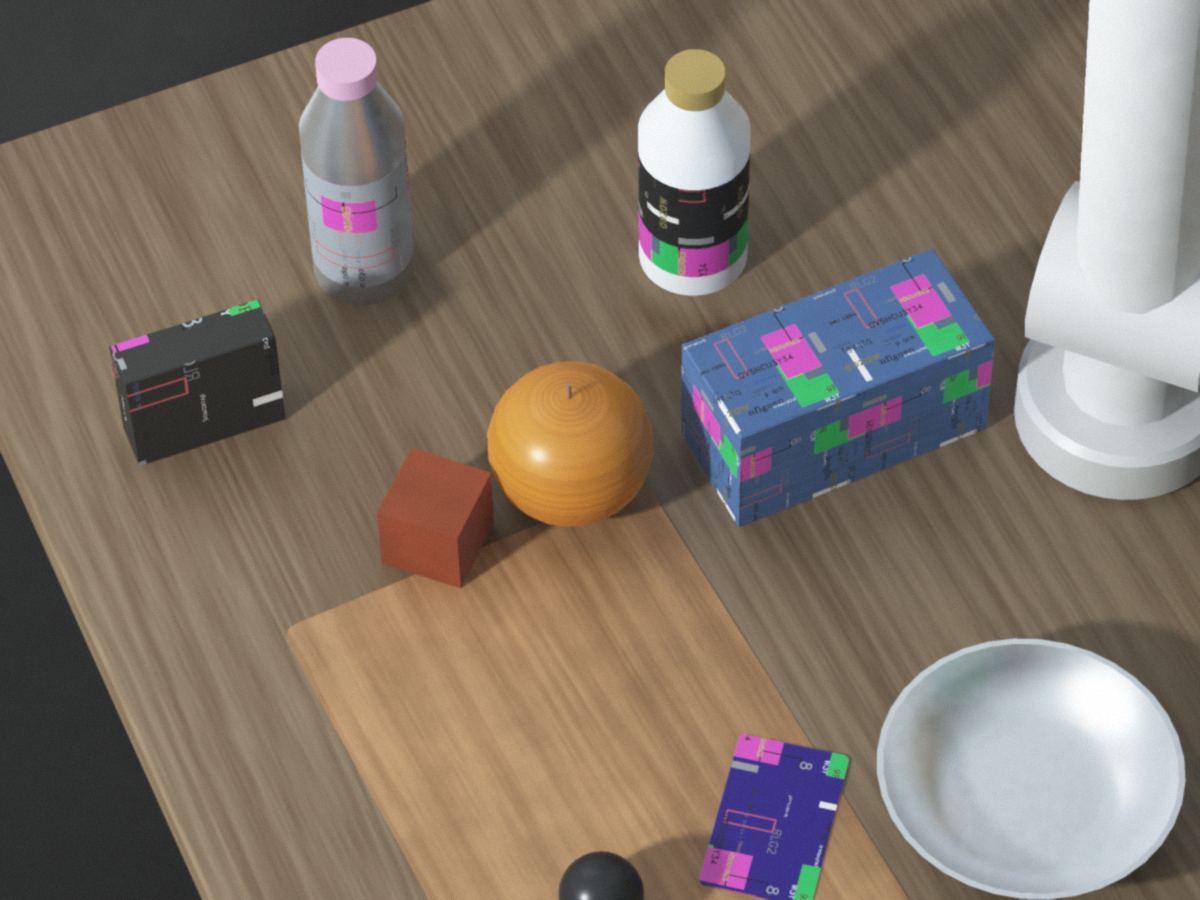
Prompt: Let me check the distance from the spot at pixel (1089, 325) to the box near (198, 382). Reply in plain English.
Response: The real-world distance between the spot at pixel (1089, 325) and the box near (198, 382) is approximately 1.4 feet.

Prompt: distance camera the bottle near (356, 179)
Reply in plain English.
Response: In camera coordinates, the bottle near (356, 179) has a depth of 6.8 feet.

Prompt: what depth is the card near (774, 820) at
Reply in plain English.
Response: The depth at the card near (774, 820) is 6.4 feet.

